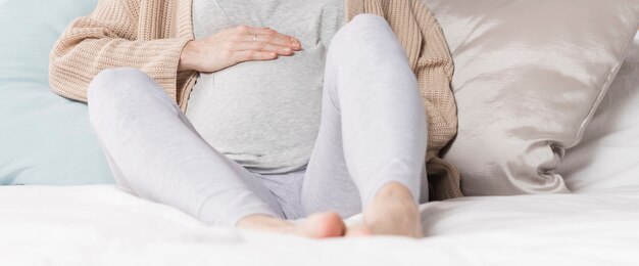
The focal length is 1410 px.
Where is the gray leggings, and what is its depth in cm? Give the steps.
Location: (337, 156)
Endpoints: (107, 159), (423, 122)
Apparent size = sqrt((423 - 107)^2 + (159 - 122)^2) = 318 px
True size: about 42.0 cm
Distance from the camera = focal length * true size / apparent size = 1410 * 42.0 / 318 = 186.2 cm
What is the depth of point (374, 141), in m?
1.76
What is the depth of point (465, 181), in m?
2.30
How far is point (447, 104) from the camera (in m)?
2.33
